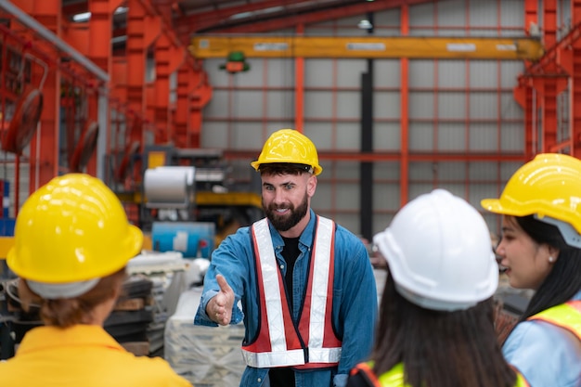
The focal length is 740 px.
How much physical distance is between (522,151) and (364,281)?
2239 centimetres

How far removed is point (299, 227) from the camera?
323 cm

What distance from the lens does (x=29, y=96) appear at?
9.67 m

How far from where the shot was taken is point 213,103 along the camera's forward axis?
83.1ft

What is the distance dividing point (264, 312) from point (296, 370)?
0.27m

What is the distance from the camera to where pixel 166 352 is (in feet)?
18.1

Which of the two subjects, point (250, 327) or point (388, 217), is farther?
point (388, 217)

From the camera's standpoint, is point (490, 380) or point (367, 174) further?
point (367, 174)

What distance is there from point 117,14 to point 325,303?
66.3ft

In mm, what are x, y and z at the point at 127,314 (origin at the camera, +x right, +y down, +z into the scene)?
(-1347, 998, 6109)

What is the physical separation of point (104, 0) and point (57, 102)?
3.38m

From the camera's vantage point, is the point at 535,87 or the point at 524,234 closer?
the point at 524,234

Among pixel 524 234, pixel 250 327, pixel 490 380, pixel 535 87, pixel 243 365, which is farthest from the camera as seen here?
pixel 535 87

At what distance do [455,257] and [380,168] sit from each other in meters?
23.0

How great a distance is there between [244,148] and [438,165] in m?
6.48

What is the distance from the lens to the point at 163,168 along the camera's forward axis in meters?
11.6

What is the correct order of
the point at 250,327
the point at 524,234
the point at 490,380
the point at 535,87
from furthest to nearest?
the point at 535,87
the point at 250,327
the point at 524,234
the point at 490,380

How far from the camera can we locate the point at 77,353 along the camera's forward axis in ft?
5.35

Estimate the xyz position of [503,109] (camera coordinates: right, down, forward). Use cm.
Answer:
(703, -279, 2439)

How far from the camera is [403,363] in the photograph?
1580 millimetres

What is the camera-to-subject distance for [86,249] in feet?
5.65

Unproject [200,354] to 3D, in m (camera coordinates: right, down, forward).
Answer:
(-0.66, 1.18, 5.39)

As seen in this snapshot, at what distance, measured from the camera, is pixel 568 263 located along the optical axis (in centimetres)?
208
